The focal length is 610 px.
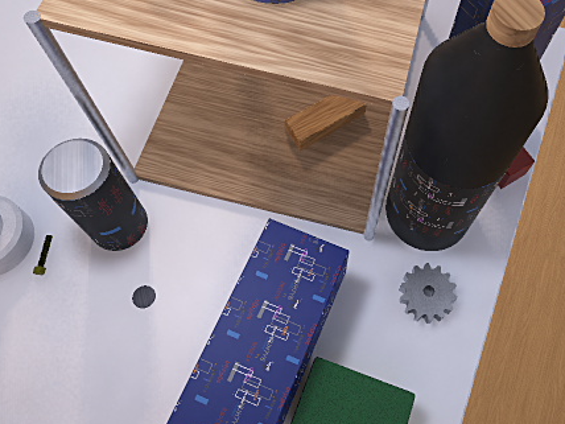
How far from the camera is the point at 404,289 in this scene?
0.57 m

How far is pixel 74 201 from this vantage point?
0.49m

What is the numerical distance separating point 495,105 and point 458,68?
33 mm

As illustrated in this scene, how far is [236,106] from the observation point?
65.6 cm

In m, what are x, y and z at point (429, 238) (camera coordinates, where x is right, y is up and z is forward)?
(0.137, -0.025, 0.563)

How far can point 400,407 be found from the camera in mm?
513

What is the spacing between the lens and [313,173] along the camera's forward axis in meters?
0.62

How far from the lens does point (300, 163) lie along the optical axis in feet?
2.06

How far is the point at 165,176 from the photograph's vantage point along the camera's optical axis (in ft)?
2.06

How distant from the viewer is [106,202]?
0.52 metres

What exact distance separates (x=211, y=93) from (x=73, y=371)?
295mm

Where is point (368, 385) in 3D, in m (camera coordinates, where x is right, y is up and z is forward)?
(0.073, -0.142, 0.521)

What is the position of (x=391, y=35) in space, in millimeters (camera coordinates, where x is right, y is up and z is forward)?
(72, 117, 390)

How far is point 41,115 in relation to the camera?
0.67 metres
